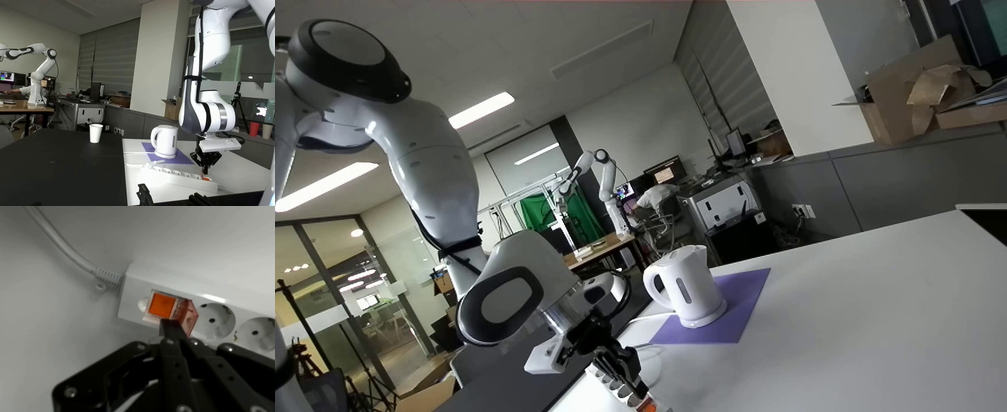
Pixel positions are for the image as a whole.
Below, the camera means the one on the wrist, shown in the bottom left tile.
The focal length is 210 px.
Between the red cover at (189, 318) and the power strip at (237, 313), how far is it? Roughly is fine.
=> about 0.04 m
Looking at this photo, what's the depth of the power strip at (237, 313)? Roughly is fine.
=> about 0.18 m
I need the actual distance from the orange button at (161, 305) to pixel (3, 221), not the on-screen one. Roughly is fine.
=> about 0.18 m
